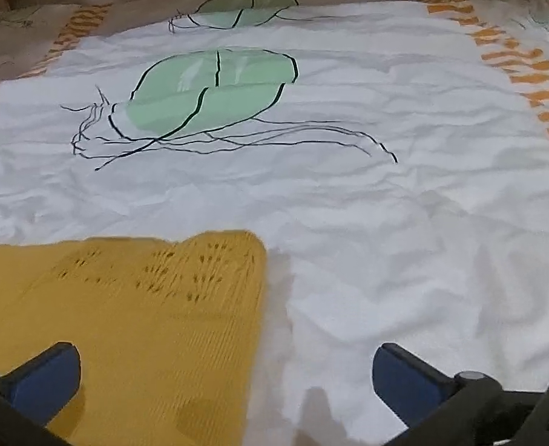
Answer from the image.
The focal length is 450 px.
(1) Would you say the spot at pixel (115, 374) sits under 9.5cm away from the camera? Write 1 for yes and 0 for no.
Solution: 0
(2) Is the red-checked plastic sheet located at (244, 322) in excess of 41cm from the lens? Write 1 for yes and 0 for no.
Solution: Not in view
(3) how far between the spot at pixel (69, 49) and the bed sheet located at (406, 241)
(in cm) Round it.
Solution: 87
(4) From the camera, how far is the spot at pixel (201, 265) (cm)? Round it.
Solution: 23
